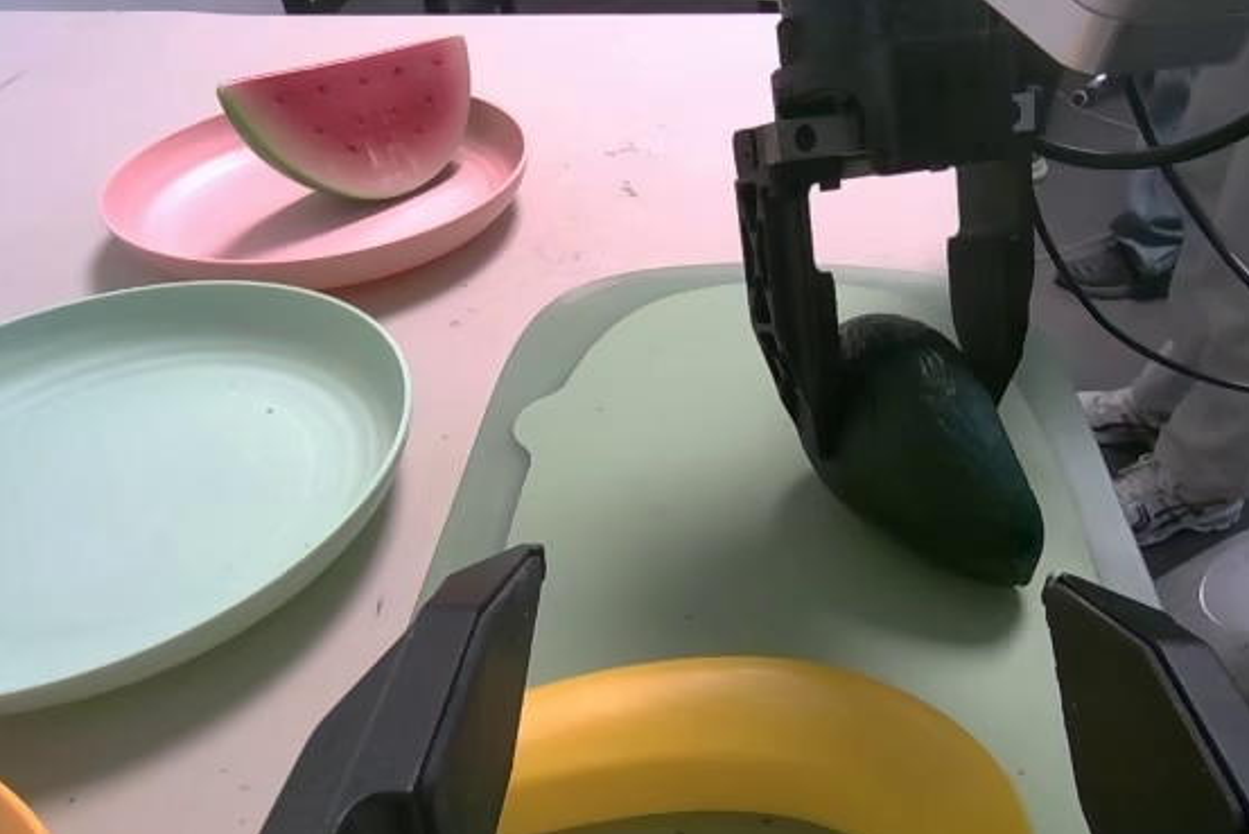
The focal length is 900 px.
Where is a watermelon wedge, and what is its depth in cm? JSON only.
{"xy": [367, 127], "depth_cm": 43.0}
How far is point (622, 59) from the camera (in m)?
0.635
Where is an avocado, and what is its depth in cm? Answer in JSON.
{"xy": [924, 462], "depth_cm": 26.1}
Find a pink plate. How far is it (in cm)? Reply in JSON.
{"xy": [195, 202], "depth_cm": 46.6}
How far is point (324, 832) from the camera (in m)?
0.073
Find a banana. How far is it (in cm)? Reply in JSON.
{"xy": [823, 744], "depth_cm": 20.5}
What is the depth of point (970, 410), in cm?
26.4
